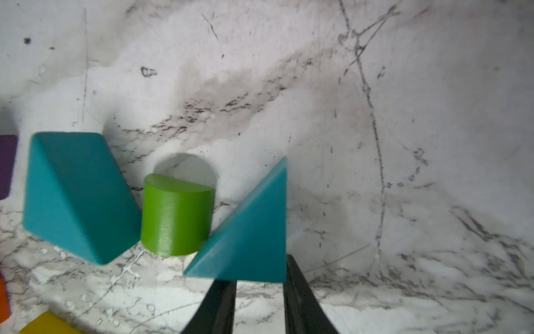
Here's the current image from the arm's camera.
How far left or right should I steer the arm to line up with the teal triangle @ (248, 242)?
Maybe 0.2 in left.

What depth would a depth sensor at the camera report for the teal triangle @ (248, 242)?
I'd say 2.7 in.

